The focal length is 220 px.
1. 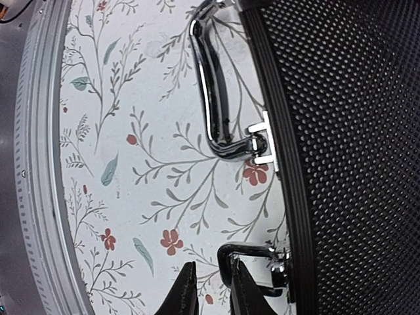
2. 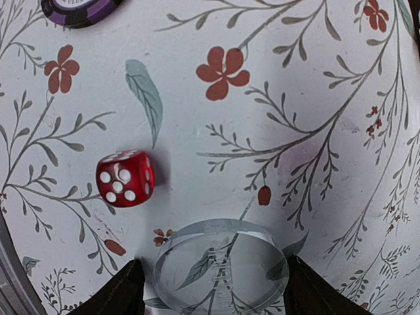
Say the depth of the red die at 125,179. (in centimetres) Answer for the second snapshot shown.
6.5 cm
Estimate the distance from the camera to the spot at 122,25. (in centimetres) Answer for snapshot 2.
6.7 cm
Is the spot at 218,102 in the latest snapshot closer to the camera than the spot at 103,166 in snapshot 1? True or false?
true
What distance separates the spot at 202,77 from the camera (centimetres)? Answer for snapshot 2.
7.2 cm
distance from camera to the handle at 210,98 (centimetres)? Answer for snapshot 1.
13.1 cm
